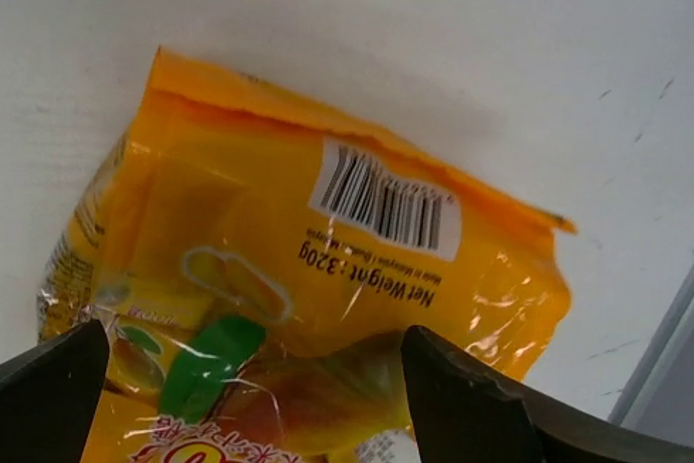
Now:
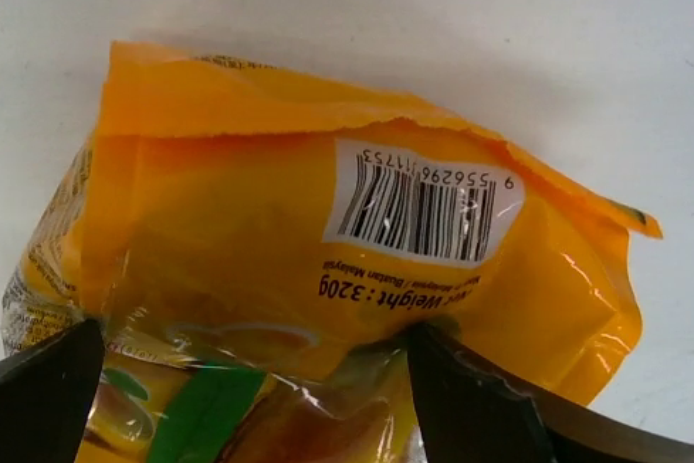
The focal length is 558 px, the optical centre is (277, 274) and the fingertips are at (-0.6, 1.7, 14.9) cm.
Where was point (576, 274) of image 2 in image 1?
[510, 270]
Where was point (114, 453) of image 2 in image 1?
[130, 398]
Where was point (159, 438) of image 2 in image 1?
[169, 383]
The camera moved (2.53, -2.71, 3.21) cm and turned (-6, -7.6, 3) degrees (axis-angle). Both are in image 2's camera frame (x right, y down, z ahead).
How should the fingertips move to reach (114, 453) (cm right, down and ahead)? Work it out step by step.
In image 1: (130, 398)
Lens distortion: small
Without the rotation = (130, 398) rotated by (6, 7.6, -3) degrees = (214, 341)
Parallax in y = 341 - 453 = -112 px
Pixels from centre = 341 - 274 = 67 px
Depth = (focal length × move down - pixels from centre × move ahead) / parallax = (558 × (-2.71) - 67 × 3.21) / (-112) = (-1512.18 - 215.07) / (-112) = -1727.25 / (-112) = 15.4 cm
Right of the camera = (x - centre x) × depth / focal length = (114 - 277) × 15.4 / 558 = -4.5 cm
Down from the camera = (y - centre y) × depth / focal length = (453 - 274) × 15.4 / 558 = 4.9 cm
From the fingertips = (right, down, depth) - fingertips = (-4.5, 4.9, 15.4) - (-0.6, 1.7, 14.9) = (-3.9, 3.2, 0.5) cm
Would closing now pinch that exact spot? no
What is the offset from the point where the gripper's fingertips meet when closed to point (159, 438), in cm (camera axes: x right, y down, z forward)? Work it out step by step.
In image 1: (169, 383)
Lens distortion: small
Without the rotation = (169, 383) rotated by (6, 7.6, -3) degrees = (249, 325)
Parallax in y = 325 - 438 = -113 px
Pixels from centre = 325 - 274 = 51 px
Depth = (focal length × move down - pixels from centre × move ahead) / parallax = (558 × (-2.71) - 51 × 3.21) / (-113) = (-1512.18 - 163.71) / (-113) = -1675.89 / (-113) = 14.8 cm
Right of the camera = (x - centre x) × depth / focal length = (159 - 277) × 14.8 / 558 = -3.1 cm
Down from the camera = (y - centre y) × depth / focal length = (438 - 274) × 14.8 / 558 = 4.3 cm
From the fingertips = (right, down, depth) - fingertips = (-3.1, 4.3, 14.8) - (-0.6, 1.7, 14.9) = (-2.5, 2.6, -0.1) cm
Would closing now pinch that exact spot? maybe
